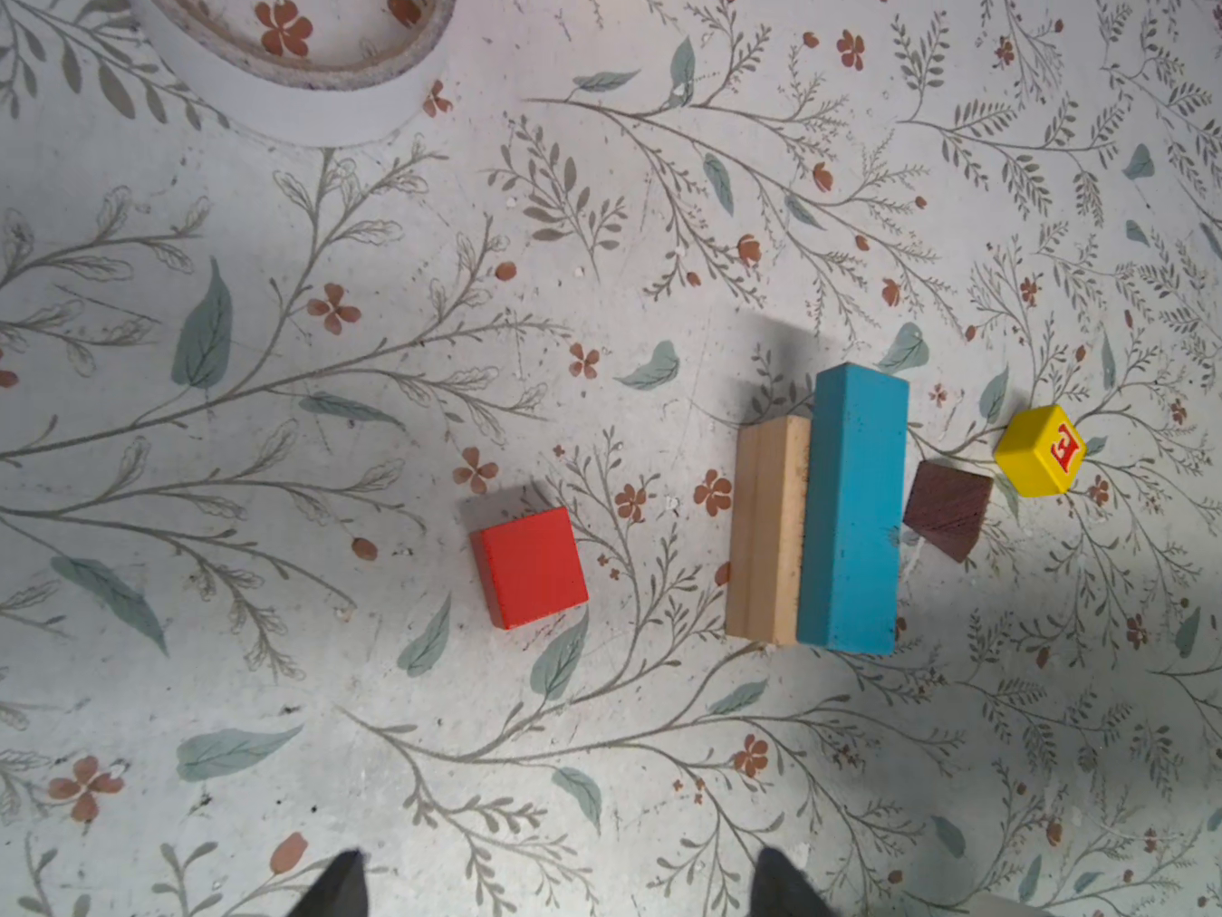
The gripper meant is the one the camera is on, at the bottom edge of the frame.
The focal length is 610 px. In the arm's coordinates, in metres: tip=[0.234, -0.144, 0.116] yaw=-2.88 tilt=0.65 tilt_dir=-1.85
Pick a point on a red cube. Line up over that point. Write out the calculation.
Red cube: pixel (529, 554)
Where the gripper would land: (428, 737)
Gap right in the picture ≈ 0.028 m
Gap up in the picture ≈ 0.054 m
Picture right, in the arm's axes = (cos(yaw), sin(yaw)) = (cos(-2.88), sin(-2.88)) = (-0.966, -0.259)
Picture up, in the arm's axes = (-sin(yaw), cos(yaw)) = (0.259, -0.966)
Move = gap right · picture right + gap up · picture up = 0.028 · (-0.966, -0.259) + 0.054 · (0.259, -0.966) = (-0.013, -0.059) m
Target = tip + move = (0.234, -0.144) + (-0.013, -0.059) = (0.221, -0.203) m
Distance to move = √((-0.013)² + (-0.059)²) = 0.060 m
Lined up before moving (within 0.02 m)? 0.060 ≥ 0.02, so no
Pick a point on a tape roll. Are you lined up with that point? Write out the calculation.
Tape roll: pixel (305, 104)
Where the gripper would land: (428, 737)
Gap right in the picture ≈ -0.040 m
Gap up in the picture ≈ 0.169 m
Picture right, in the arm's axes = (cos(yaw), sin(yaw)) = (cos(-2.88), sin(-2.88)) = (-0.966, -0.259)
Picture up, in the arm's axes = (-sin(yaw), cos(yaw)) = (0.259, -0.966)
Move = gap right · picture right + gap up · picture up = -0.040 · (-0.966, -0.259) + 0.169 · (0.259, -0.966) = (0.082, -0.153) m
Target = tip + move = (0.234, -0.144) + (0.082, -0.153) = (0.316, -0.297) m
Distance to move = √(0.082² + (-0.153)²) = 0.174 m
Lined up (within 0.02 m)? 0.174 ≥ 0.02, so no
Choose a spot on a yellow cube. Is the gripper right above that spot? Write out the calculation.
Yellow cube: pixel (1042, 448)
Where the gripper would land: (428, 737)
Gap right in the picture ≈ 0.271 m
Gap up in the picture ≈ 0.101 m
Picture right, in the arm's axes = (cos(yaw), sin(yaw)) = (cos(-2.88), sin(-2.88)) = (-0.966, -0.259)
Picture up, in the arm's axes = (-sin(yaw), cos(yaw)) = (0.259, -0.966)
Move = gap right · picture right + gap up · picture up = 0.271 · (-0.966, -0.259) + 0.101 · (0.259, -0.966) = (-0.236, -0.168) m
Target = tip + move = (0.234, -0.144) + (-0.236, -0.168) = (-0.002, -0.312) m
Distance to move = √((-0.236)² + (-0.168)²) = 0.290 m
Lined up (within 0.02 m)? 0.290 ≥ 0.02, so no
